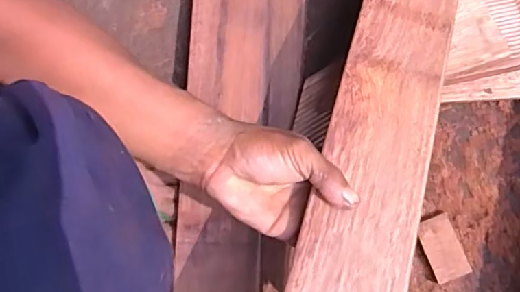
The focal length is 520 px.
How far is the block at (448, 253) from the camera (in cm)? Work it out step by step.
Opposite edges: (428, 218), (456, 280)
True size ~ 7.1 cm
Size in the image = sqrt((456 - 428)**2 + (280 - 218)**2) = 68 px
Depth = focal length * true size / size in the image = 520 * 7.1 / 68 = 54.3 cm
